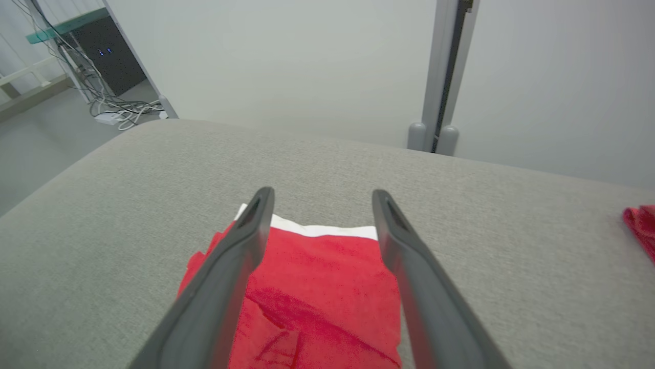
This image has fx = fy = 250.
**What's the distance from my viewpoint to pixel column 468, row 282, in centimeters? Reply in plain English.**
Maybe 19.8 cm.

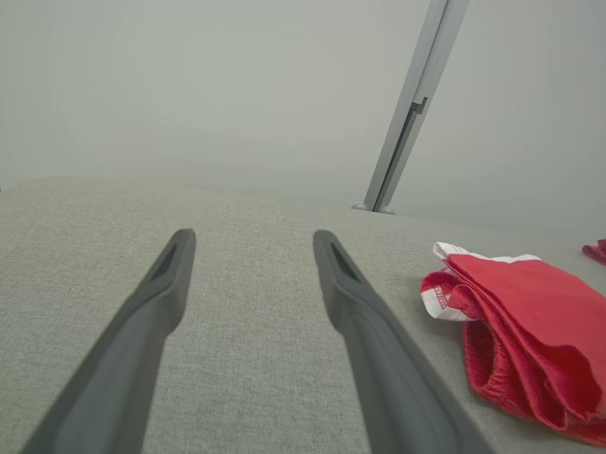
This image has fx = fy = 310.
**What's the distance from my viewpoint to pixel column 195, row 360, in centimeters? Reply in plain English.**
Maybe 20.8 cm.

